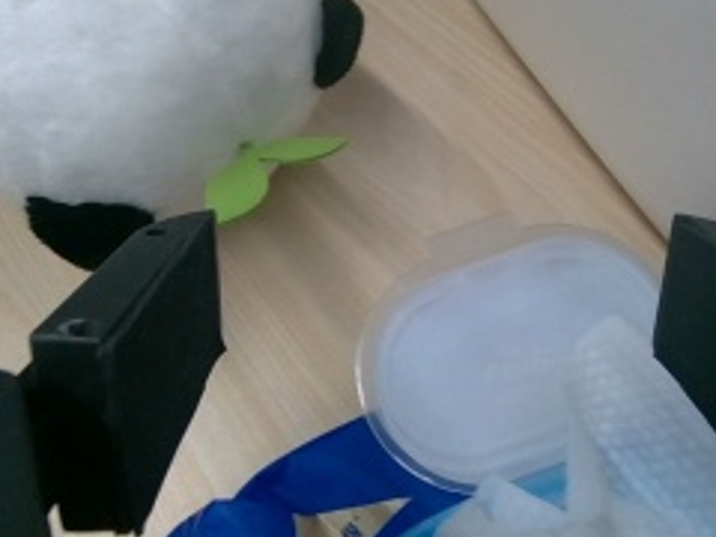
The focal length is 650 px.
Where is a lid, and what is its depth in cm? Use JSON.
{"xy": [478, 323], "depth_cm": 18.2}
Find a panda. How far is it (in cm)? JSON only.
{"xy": [96, 31], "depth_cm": 17.0}
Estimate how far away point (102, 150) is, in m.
0.176
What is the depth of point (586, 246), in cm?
18.4
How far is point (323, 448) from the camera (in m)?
0.171
